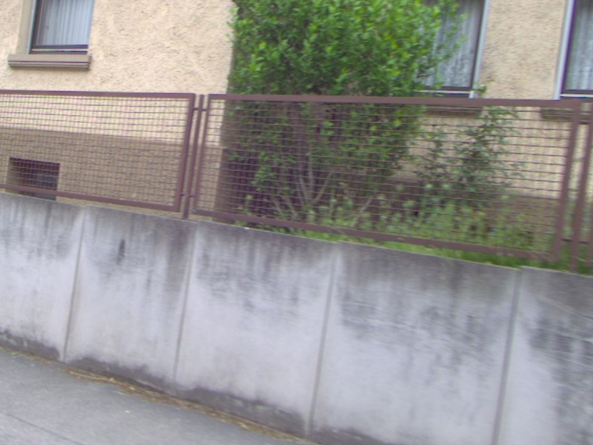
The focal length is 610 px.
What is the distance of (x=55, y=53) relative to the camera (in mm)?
6541

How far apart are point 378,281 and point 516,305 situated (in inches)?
28.5

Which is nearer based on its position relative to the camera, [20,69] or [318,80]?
[318,80]

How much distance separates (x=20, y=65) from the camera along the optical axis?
21.3 ft

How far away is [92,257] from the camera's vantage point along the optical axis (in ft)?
14.7

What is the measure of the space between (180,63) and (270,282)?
2776 millimetres

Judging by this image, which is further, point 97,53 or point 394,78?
point 97,53

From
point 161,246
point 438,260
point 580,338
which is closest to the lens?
point 580,338

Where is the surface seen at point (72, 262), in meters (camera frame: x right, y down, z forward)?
(-1.74, 0.30, 4.55)

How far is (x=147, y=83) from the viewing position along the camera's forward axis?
19.5 ft

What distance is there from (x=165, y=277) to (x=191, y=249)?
0.29 metres

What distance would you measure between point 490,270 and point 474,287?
12 centimetres

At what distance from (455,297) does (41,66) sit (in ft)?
16.5

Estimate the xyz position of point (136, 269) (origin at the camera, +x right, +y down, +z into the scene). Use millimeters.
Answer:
(-1163, 332, 4323)

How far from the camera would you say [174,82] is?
19.2 ft

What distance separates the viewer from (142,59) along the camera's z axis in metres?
6.00

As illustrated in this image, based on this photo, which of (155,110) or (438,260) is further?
(155,110)

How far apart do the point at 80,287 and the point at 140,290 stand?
56 centimetres

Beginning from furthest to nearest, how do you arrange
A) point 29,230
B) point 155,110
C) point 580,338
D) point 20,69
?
1. point 20,69
2. point 155,110
3. point 29,230
4. point 580,338

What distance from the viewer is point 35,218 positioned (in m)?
4.70

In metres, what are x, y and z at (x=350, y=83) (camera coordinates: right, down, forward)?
(0.41, -1.07, 5.02)

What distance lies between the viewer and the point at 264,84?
5.18 meters

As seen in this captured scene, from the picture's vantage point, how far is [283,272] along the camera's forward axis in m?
3.95
